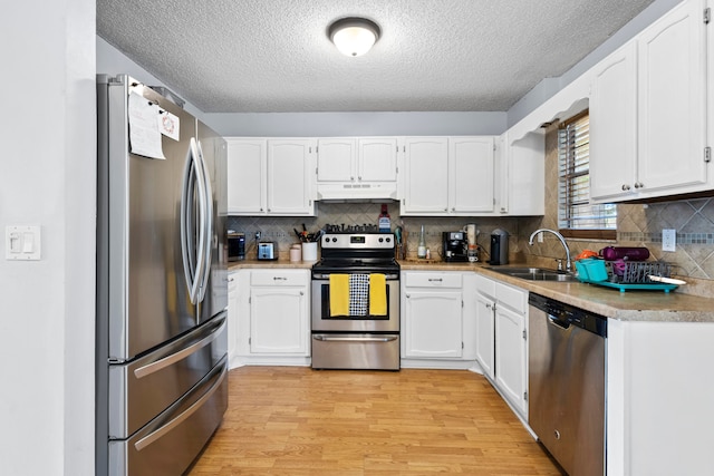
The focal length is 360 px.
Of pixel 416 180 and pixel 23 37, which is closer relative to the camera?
pixel 23 37

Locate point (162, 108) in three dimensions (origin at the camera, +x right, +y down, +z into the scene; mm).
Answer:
(-823, -547, 1540)

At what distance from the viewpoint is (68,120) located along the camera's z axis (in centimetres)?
122

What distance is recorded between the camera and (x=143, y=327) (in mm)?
1430

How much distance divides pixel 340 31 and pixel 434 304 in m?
2.25

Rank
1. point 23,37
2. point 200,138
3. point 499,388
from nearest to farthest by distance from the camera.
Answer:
1. point 23,37
2. point 200,138
3. point 499,388

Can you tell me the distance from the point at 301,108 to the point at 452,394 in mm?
3034

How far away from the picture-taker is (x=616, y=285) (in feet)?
5.93

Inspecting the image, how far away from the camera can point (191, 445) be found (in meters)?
1.78

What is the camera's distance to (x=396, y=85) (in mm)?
3182

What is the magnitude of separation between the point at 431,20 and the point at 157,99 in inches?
64.3

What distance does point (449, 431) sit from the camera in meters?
2.21

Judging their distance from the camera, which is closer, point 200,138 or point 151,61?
point 200,138

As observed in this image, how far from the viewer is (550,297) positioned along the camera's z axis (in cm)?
183

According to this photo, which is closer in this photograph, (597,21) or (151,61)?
(597,21)

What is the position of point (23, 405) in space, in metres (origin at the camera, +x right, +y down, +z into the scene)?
(-1.14, 0.57, 1.25)

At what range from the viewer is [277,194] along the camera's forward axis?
3.63 meters

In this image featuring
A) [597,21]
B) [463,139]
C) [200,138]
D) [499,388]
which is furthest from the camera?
[463,139]

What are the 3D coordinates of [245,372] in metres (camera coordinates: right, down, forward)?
(-0.96, 1.17, 3.15)

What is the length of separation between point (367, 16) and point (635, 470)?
8.32 ft

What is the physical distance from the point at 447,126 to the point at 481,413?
2778 mm

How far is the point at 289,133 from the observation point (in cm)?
394

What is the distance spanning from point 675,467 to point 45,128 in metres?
2.51
